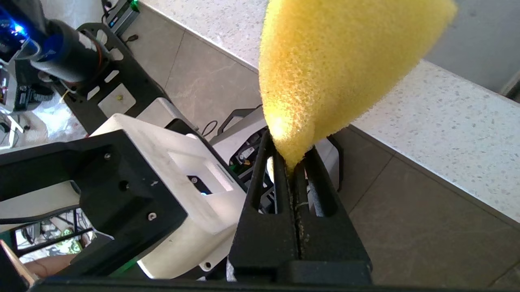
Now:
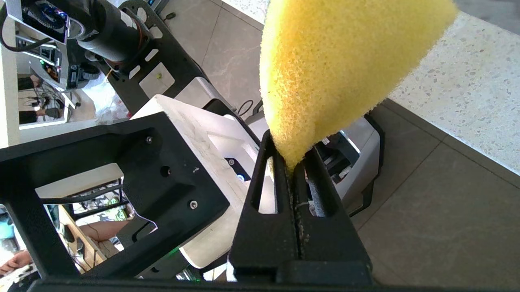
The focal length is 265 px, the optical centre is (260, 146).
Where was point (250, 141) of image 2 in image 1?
[212, 159]
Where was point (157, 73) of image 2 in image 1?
[118, 94]
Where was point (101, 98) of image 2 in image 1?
[55, 121]
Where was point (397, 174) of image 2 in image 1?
[357, 188]
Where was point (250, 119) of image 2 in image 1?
[215, 139]
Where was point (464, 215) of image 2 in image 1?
[418, 223]
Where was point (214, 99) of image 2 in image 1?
[176, 119]
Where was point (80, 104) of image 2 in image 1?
[29, 127]
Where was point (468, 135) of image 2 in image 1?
[402, 145]
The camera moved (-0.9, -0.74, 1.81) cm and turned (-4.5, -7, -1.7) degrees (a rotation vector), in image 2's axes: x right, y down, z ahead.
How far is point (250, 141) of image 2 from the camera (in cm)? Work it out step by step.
Same point in image 1: (212, 159)
Lens distortion: small
Without the rotation = (212, 159) rotated by (4.5, 7, 1.7) degrees = (245, 137)
Disparity in x = 245 − 250 = -5 px, too small to triangulate
Depth ≈ 42.0 cm
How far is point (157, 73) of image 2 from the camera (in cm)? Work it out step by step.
Same point in image 1: (118, 94)
Lens distortion: small
Without the rotation = (118, 94) rotated by (4.5, 7, 1.7) degrees = (157, 72)
Disparity in y = 72 − 73 = -1 px, too small to triangulate
Depth ≈ 47.5 cm
